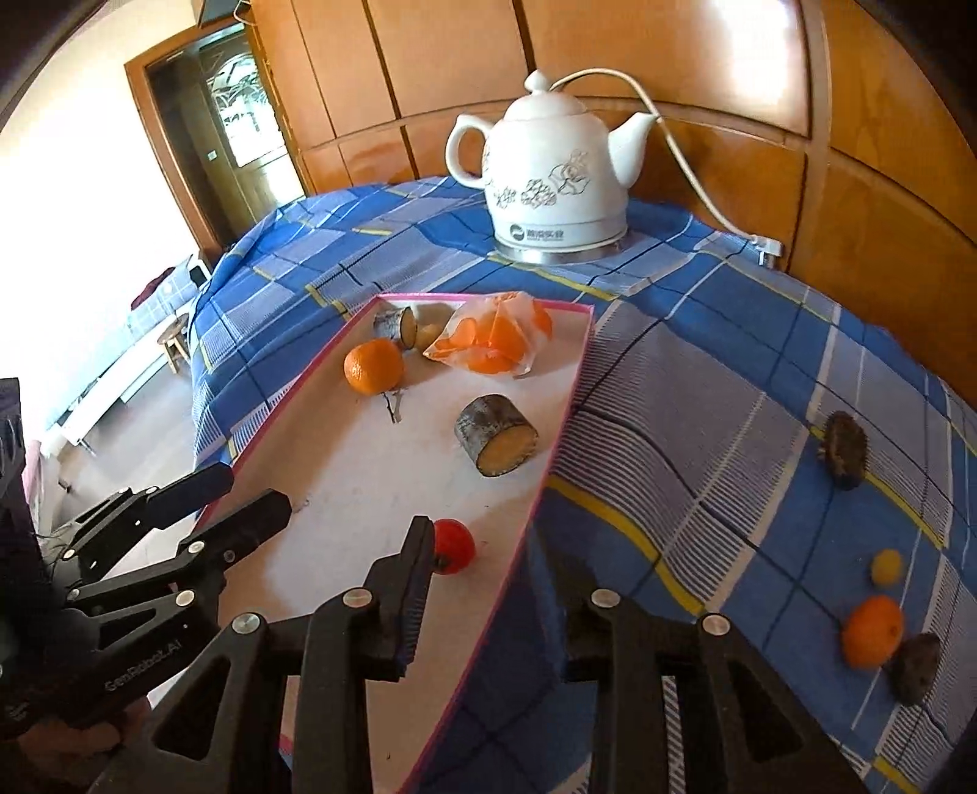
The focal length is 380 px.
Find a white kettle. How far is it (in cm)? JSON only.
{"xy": [550, 178], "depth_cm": 27.5}
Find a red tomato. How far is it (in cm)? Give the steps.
Pixel: (457, 546)
Opposite edges: (454, 519), (455, 574)
Apparent size = √((455 − 454)² + (574 − 519)²) = 55 px
Actual size ≈ 2.5 cm
Distance = focal length × actual size ÷ apparent size = 380 × 2.5 ÷ 55 = 17.3 cm
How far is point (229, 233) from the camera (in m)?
3.02
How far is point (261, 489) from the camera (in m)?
0.23
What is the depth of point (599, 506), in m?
0.17
